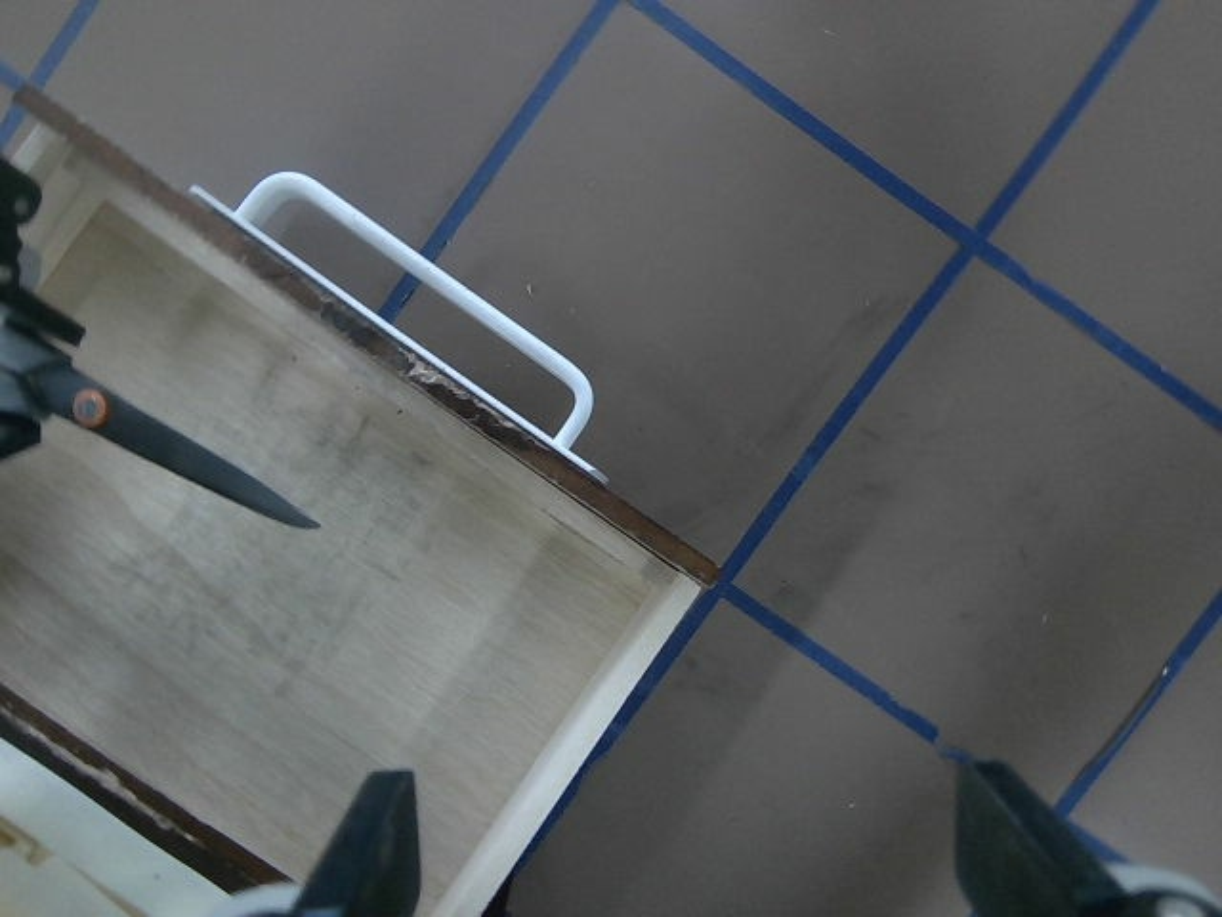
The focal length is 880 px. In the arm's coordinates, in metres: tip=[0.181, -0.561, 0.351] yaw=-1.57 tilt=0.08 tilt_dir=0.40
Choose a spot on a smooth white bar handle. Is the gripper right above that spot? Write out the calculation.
Smooth white bar handle: pixel (277, 190)
Going straight down, the gripper lands at: (663, 597)
Offset right in the image: about -0.157 m
Offset up in the image: about 0.170 m
Image right, in the arm's axes = (cos(yaw), sin(yaw)) = (cos(-1.57), sin(-1.57)) = (0.001, -1.000)
Image up, in the arm's axes = (-sin(yaw), cos(yaw)) = (1.000, 0.001)
Move = offset right * image right + offset up * image up = -0.157 * (0.001, -1.000) + 0.170 * (1.000, 0.001) = (0.170, 0.157) m
Target = tip + move = (0.181, -0.561) + (0.170, 0.157) = (0.351, -0.404) m
Distance to move = sqrt(0.170^2 + 0.157^2) = 0.231 m
Lined up (within 0.02 m)? 0.231 >= 0.02, so no
